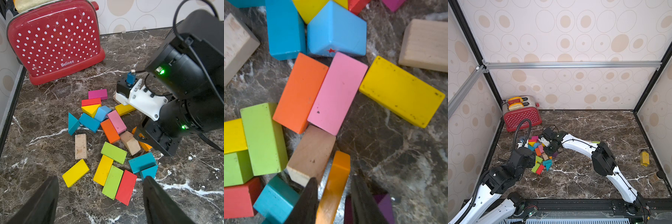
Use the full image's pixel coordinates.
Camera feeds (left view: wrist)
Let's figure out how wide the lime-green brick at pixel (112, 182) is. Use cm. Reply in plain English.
Measured across, the lime-green brick at pixel (112, 182) comes to 3.0 centimeters.
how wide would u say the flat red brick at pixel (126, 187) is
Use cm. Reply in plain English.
For the flat red brick at pixel (126, 187), the width is 3.1 centimeters.
